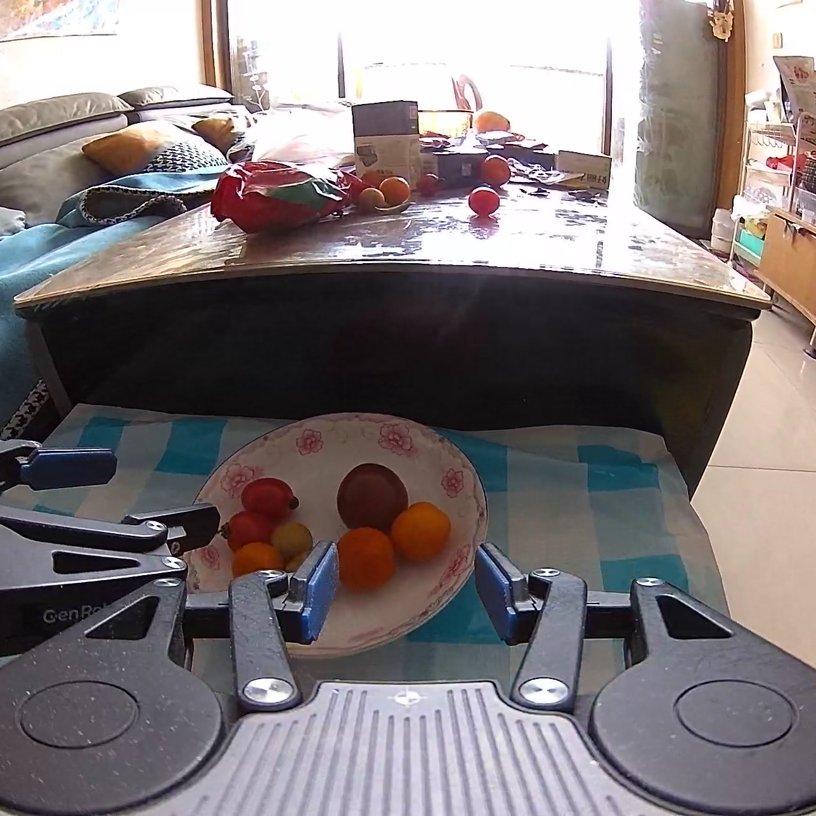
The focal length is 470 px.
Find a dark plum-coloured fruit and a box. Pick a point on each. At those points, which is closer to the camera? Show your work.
Dark plum-coloured fruit: at (372, 496), depth ≈ 25.5 cm
Box: at (385, 141), depth ≈ 50.3 cm
Compare the depths: 25.5 < 50.3
Answer: dark plum-coloured fruit
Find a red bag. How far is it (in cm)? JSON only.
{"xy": [280, 195], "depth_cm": 31.9}
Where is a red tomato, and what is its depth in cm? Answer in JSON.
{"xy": [484, 200], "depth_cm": 37.2}
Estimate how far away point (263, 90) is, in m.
2.020
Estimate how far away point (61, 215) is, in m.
0.641
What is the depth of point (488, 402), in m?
0.331
